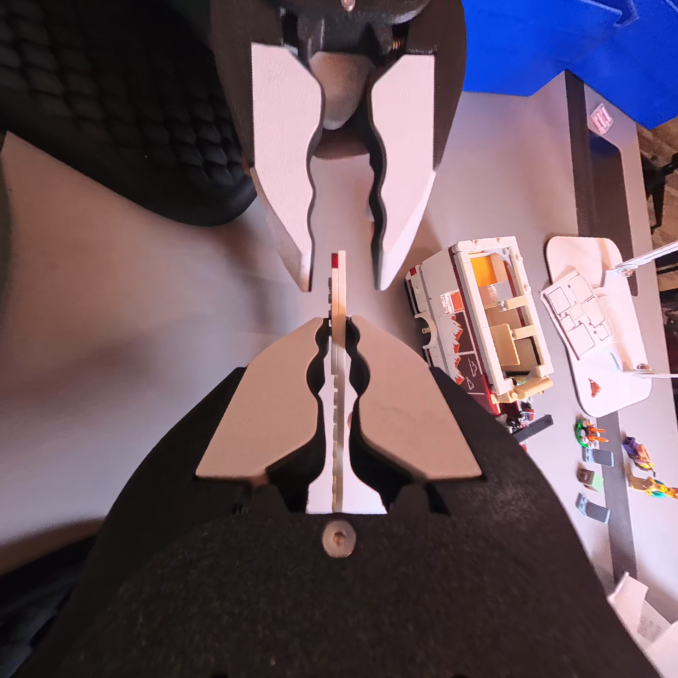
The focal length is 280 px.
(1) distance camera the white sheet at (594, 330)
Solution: 348 mm
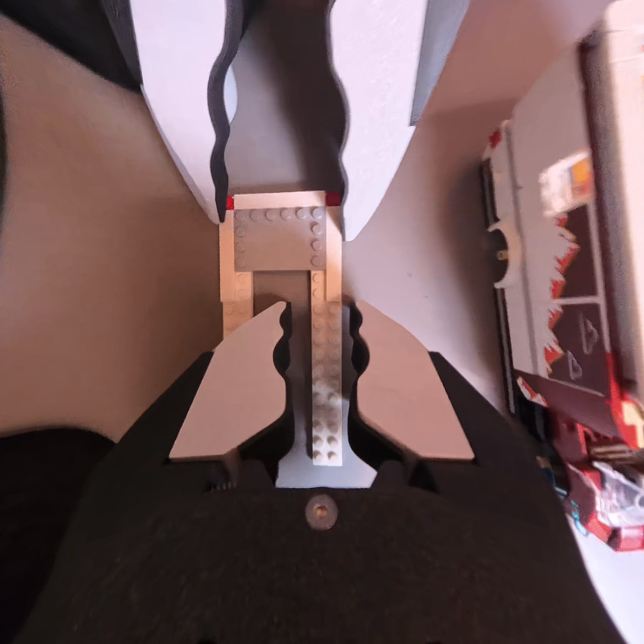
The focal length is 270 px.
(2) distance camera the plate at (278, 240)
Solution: 145 mm
